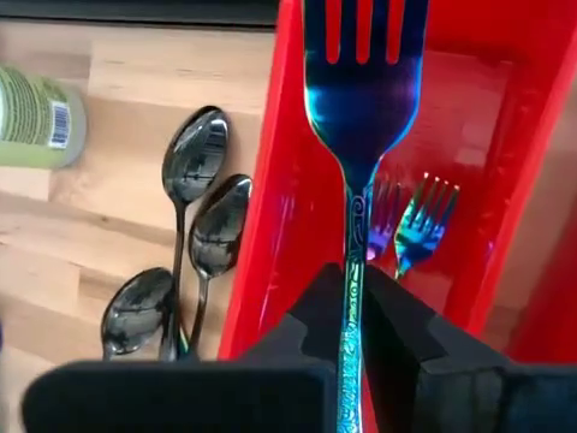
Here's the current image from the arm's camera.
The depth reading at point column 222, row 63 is 11.0 in.
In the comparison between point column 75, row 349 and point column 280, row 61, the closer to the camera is point column 280, row 61.
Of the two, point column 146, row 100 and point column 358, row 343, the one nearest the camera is point column 358, row 343.
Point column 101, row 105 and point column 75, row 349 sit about 8.1 in from each other.
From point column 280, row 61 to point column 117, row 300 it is 9.3 in.
